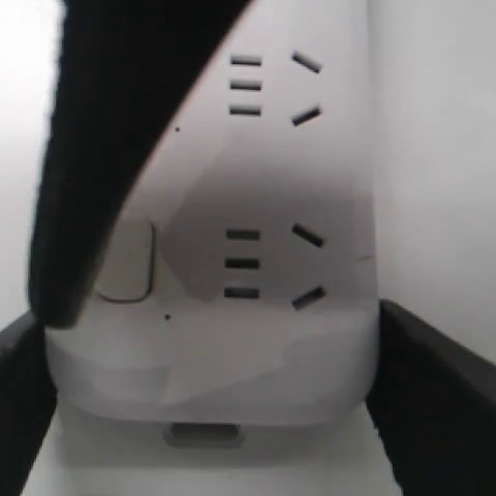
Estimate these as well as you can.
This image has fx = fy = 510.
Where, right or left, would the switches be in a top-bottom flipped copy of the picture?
left
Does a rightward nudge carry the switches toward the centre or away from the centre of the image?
toward the centre
